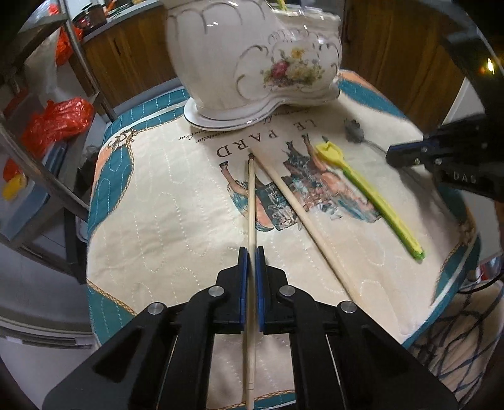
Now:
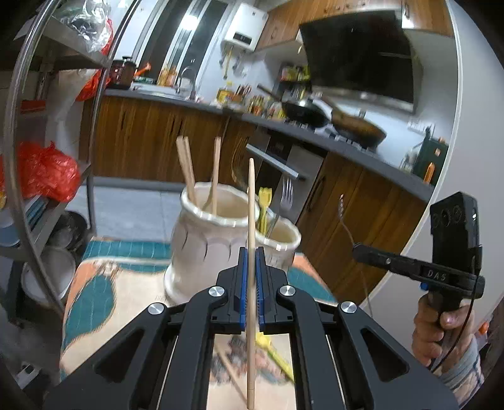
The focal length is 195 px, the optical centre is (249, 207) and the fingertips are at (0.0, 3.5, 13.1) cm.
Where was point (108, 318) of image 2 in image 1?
[125, 188]
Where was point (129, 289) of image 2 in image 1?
[147, 145]
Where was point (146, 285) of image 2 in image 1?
[166, 131]
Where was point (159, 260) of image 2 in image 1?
[178, 104]
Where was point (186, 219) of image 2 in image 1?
[168, 8]
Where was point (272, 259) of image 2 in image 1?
[309, 37]
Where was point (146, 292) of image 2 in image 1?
[168, 138]
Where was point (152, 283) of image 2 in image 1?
[174, 127]
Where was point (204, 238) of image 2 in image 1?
[195, 11]
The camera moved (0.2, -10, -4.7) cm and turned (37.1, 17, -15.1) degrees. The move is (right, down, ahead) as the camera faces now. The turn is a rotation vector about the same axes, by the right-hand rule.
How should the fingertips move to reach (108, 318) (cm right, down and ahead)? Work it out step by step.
Match in image 1: (125, 188)
Lens distortion: too large to triangulate
Depth ≈ 16.1 cm
Right of the camera ≈ -17.2 cm
Down from the camera ≈ 13.6 cm
Offset = (right, down, depth) - fingertips = (-17.2, 13.6, 16.1) - (0.0, 3.5, 13.1) = (-17.2, 10.1, 3.0) cm
Between the fingers? no
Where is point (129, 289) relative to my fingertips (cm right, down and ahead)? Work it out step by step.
Match in image 1: (147, 145)
Lens distortion: too large to triangulate
Depth ≈ 21.2 cm
Right of the camera ≈ -16.5 cm
Down from the camera ≈ 11.3 cm
Offset = (right, down, depth) - fingertips = (-16.5, 11.3, 21.2) - (0.0, 3.5, 13.1) = (-16.5, 7.8, 8.1) cm
Between the fingers? no
